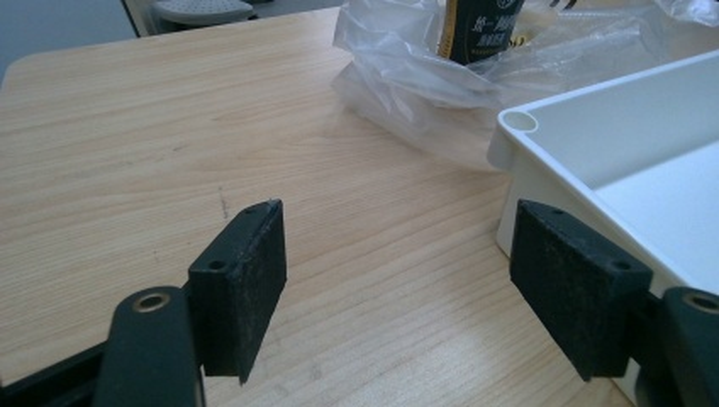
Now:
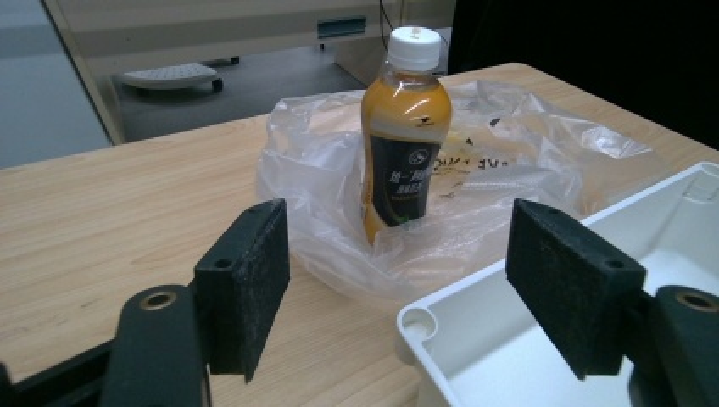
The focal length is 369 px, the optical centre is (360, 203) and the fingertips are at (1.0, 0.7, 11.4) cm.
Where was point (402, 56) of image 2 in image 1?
out of view
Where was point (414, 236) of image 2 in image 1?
[506, 63]
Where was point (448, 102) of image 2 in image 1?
out of view
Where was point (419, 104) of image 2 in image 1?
out of view
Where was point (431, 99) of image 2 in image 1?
out of view
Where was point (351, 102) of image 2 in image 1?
out of view
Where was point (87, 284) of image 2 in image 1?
[176, 133]
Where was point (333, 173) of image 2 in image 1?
[422, 12]
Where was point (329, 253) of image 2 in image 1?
[420, 78]
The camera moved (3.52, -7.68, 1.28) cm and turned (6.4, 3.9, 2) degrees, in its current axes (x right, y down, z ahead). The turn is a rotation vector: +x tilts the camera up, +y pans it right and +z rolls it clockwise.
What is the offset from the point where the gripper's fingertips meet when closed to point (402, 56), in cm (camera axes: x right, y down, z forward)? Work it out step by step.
Match in image 1: out of view, so can't triangulate
Depth ≈ 20.8 cm
Right of the camera = (x - centre x) × depth / focal length = (402 - 360) × 20.8 / 369 = 2.4 cm
Down from the camera = (y - centre y) × depth / focal length = (56 - 203) × 20.8 / 369 = -8.3 cm
Offset = (right, down, depth) - fingertips = (2.4, -8.3, 20.8) - (1.0, 0.7, 11.4) = (1.4, -9.0, 9.4) cm
Would closing now pinch that exact spot? no
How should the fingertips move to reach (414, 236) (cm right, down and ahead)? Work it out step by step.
Match in image 1: (506, 63)
Lens distortion: small
With the camera's turn undone = (506, 63) rotated by (-6.4, -3.9, -2) degrees = (469, 107)
Parallax in y = 107 - 236 = -129 px
Pixels from centre = 107 - 203 = -96 px
Depth = (focal length × move down - pixels from centre × move ahead) / parallax = (369 × (-7.68) - (-96) × 1.28) / (-129) = (-2833.92 - (-122.88)) / (-129) = -2711.04 / (-129) = 21.0 cm
Right of the camera = (x - centre x) × depth / focal length = (414 - 360) × 21.0 / 369 = 3.1 cm
Down from the camera = (y - centre y) × depth / focal length = (236 - 203) × 21.0 / 369 = 1.9 cm
Offset = (right, down, depth) - fingertips = (3.1, 1.9, 21.0) - (1.0, 0.7, 11.4) = (2.1, 1.2, 9.6) cm
Would closing now pinch that exact spot? no
